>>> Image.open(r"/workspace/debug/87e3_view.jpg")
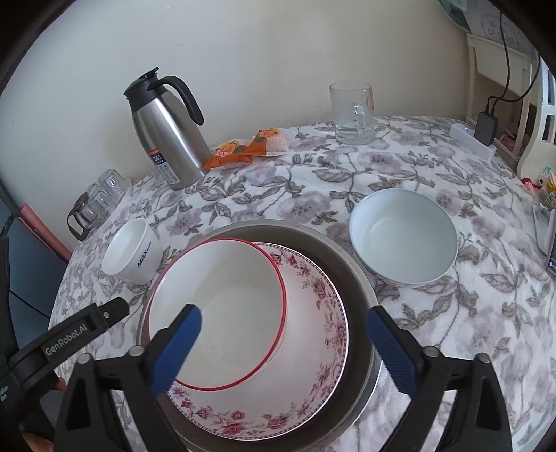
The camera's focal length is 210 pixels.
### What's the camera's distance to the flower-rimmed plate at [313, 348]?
Approx. 16.6 cm.

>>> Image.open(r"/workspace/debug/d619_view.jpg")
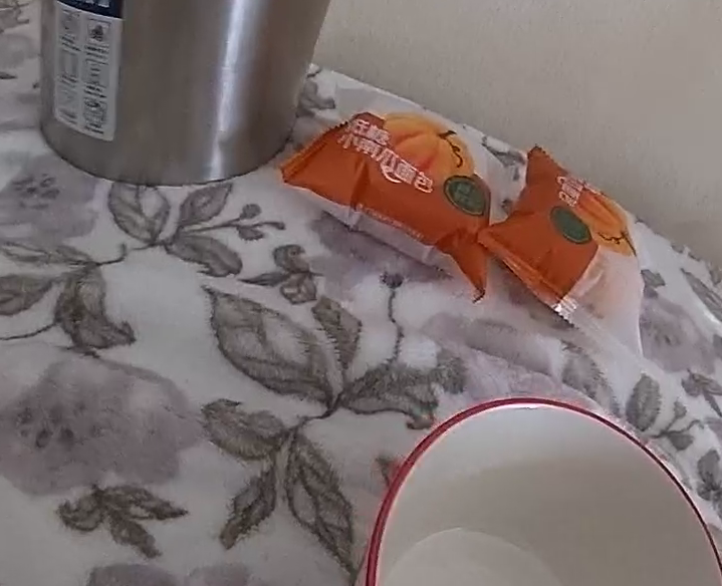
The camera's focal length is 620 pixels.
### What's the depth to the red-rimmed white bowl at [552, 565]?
Approx. 18.9 cm.

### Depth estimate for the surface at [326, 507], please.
Approx. 18.4 cm.

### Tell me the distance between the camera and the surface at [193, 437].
Approx. 18.5 cm.

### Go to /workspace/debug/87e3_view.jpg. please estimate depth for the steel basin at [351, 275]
Approx. 16.5 cm.

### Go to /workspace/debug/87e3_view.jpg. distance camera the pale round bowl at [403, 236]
Approx. 20.6 cm.

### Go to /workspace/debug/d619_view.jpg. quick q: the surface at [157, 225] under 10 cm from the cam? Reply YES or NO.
NO.

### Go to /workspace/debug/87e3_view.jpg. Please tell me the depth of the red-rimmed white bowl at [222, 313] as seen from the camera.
Approx. 19.6 cm.

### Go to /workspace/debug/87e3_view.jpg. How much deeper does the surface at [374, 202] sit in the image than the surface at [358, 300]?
Approx. 6.2 cm.

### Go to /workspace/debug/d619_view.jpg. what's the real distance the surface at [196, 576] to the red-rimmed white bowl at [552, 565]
Approx. 12.0 cm.

